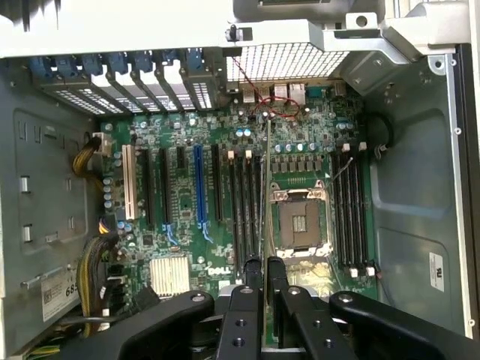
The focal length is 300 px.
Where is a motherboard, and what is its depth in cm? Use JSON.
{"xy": [187, 191], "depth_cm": 35.6}
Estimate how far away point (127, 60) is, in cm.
23.7
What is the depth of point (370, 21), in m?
0.227
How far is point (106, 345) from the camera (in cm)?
7.6
